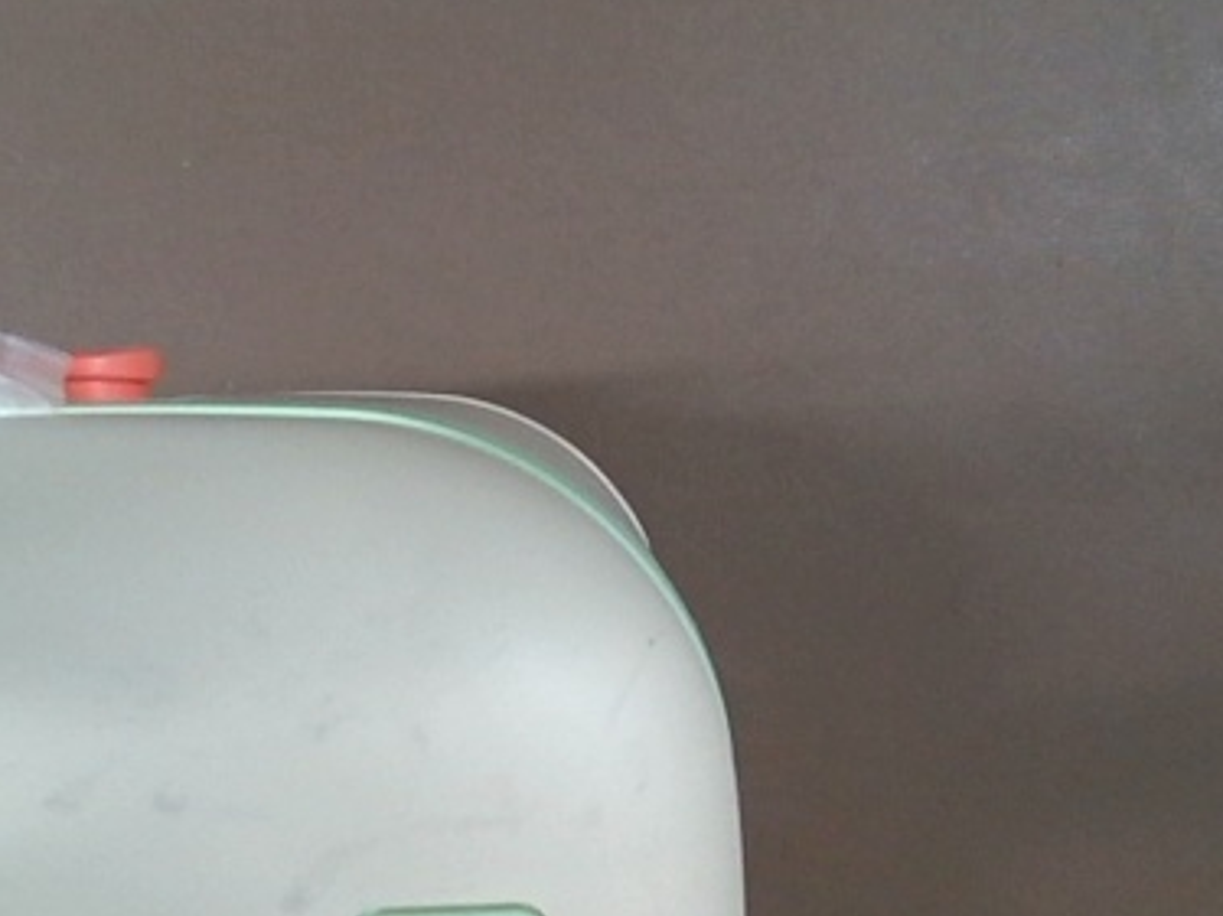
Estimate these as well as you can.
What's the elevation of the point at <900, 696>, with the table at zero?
Around 0.000 m
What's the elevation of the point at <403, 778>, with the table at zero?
Around 0.183 m
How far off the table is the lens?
Around 0.329 m
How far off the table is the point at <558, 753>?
Around 0.181 m
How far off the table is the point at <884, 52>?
Around 0.000 m
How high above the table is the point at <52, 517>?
Around 0.179 m
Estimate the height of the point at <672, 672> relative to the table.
Around 0.170 m
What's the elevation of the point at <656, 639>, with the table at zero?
Around 0.171 m
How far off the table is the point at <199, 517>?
Around 0.179 m
